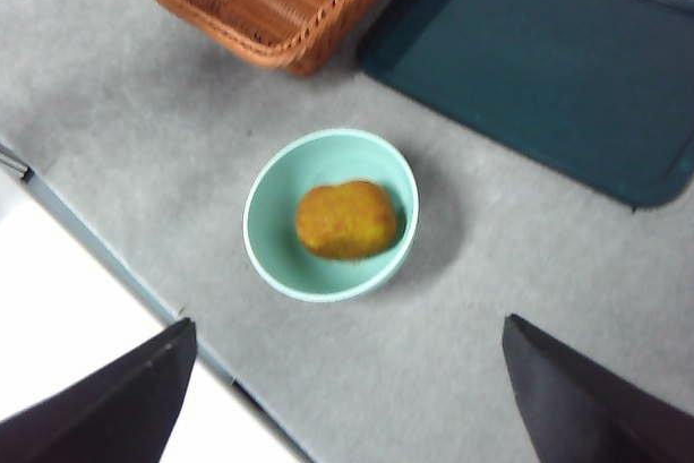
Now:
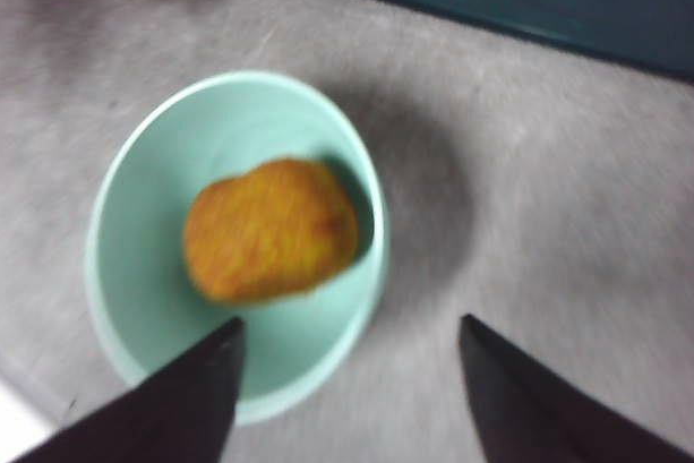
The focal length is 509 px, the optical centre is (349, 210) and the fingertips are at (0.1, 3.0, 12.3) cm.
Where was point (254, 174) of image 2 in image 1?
[346, 184]
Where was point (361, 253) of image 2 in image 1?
[394, 243]
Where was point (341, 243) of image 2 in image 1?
[387, 230]
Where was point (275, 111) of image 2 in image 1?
[363, 154]
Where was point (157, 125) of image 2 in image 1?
[298, 149]
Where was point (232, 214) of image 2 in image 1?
[330, 202]
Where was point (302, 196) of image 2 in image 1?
[372, 200]
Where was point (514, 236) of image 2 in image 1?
[483, 251]
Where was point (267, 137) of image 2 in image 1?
[352, 169]
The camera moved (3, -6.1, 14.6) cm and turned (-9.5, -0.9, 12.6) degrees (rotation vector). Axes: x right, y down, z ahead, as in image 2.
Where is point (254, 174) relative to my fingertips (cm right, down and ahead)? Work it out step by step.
Same point in image 1: (346, 184)
Lens distortion: small
With the camera's turn undone = (346, 184) rotated by (9.5, 0.9, -12.6) degrees = (339, 99)
Disparity in x = 339 - 254 = 85 px
Pixels from centre = 339 - 349 = -10 px
Depth = (focal length * move right - pixels from centre * move ahead) / disparity = (509 * 3 - (-10) * 14.6) / 85 = (1527 - (-146)) / 85 = 1673 / 85 = 19.7 cm
Right of the camera = (x - centre x) * depth / focal length = (254 - 349) * 19.7 / 509 = -3.7 cm
Down from the camera = (y - centre y) * depth / focal length = (174 - 210) * 19.7 / 509 = -1.4 cm
Offset = (right, down, depth) - fingertips = (-3.7, -1.4, 19.7) - (0.1, 3.0, 12.3) = (-3.8, -4.4, 7.4) cm
Between the fingers? no
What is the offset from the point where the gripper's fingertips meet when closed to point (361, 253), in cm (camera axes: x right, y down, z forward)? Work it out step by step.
Same point in image 1: (394, 243)
Lens distortion: small
With the camera's turn undone = (394, 243) rotated by (9.5, 0.9, -12.6) degrees = (399, 147)
Disparity in y = 147 - 253 = -106 px
Pixels from centre = 147 - 210 = -63 px
Depth = (focal length * move down - pixels from centre * move ahead) / disparity = (509 * (-6.1) - (-63) * 14.6) / (-106) = (-3104.9 - (-919.8)) / (-106) = -2185.1 / (-106) = 20.6 cm
Right of the camera = (x - centre x) * depth / focal length = (361 - 349) * 20.6 / 509 = 0.5 cm
Down from the camera = (y - centre y) * depth / focal length = (253 - 210) * 20.6 / 509 = 1.7 cm
Offset = (right, down, depth) - fingertips = (0.5, 1.7, 20.6) - (0.1, 3.0, 12.3) = (0.4, -1.3, 8.3) cm
Between the fingers? no
